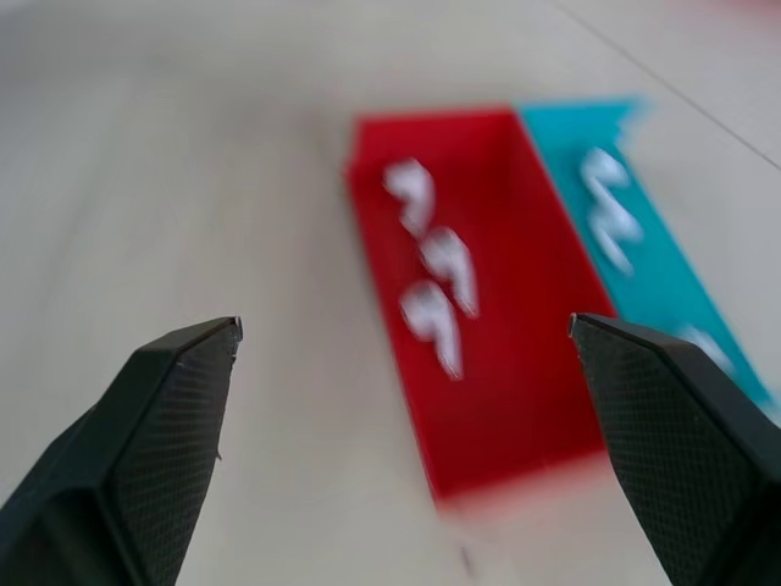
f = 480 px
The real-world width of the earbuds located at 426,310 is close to 0.018 metres.
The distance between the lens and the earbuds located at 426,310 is 0.221 metres.
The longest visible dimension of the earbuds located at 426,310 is 0.045 metres.
